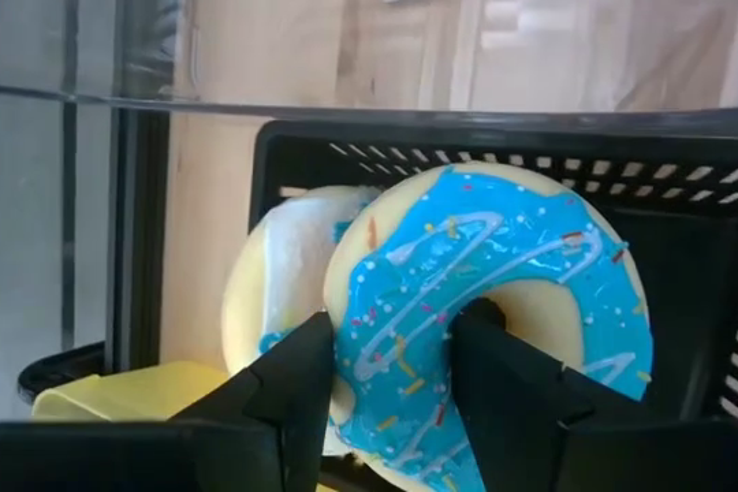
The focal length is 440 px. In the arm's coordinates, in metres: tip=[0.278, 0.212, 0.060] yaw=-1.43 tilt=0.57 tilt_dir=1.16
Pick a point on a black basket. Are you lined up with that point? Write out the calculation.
Black basket: pixel (720, 274)
Spot straight below the gripper: (394, 327)
Offset right in the image ≈ 0.076 m
Offset up in the image ≈ 0.010 m
Image right, in the arm's axes = (cos(yaw), sin(yaw)) = (cos(-1.43), sin(-1.43)) = (0.140, -0.990)
Image up, in the arm's axes = (-sin(yaw), cos(yaw)) = (0.990, 0.140)
Move = offset right * image right + offset up * image up = 0.076 * (0.140, -0.990) + 0.010 * (0.990, 0.140) = (0.021, -0.074) m
New position = tip + move = (0.278, 0.212) + (0.021, -0.074) = (0.299, 0.138) m
Distance to move = sqrt(0.021^2 + (-0.074)^2) = 0.077 m
Lined up (within 0.02 m)? 0.077 >= 0.02, so no
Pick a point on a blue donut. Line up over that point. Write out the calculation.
Blue donut: pixel (515, 252)
Spot straight below the gripper: (394, 327)
Offset right in the image ≈ 0.028 m
Offset up in the image ≈ 0.019 m
Image right, in the arm's axes = (cos(yaw), sin(yaw)) = (cos(-1.43), sin(-1.43)) = (0.140, -0.990)
Image up, in the arm's axes = (-sin(yaw), cos(yaw)) = (0.990, 0.140)
Move = offset right * image right + offset up * image up = 0.028 * (0.140, -0.990) + 0.019 * (0.990, 0.140) = (0.023, -0.025) m
New position = tip + move = (0.278, 0.212) + (0.023, -0.025) = (0.301, 0.187) m
Distance to move = sqrt(0.023^2 + (-0.025)^2) = 0.034 m
Lined up already (within 0.02 m)? 0.034 >= 0.02, so no
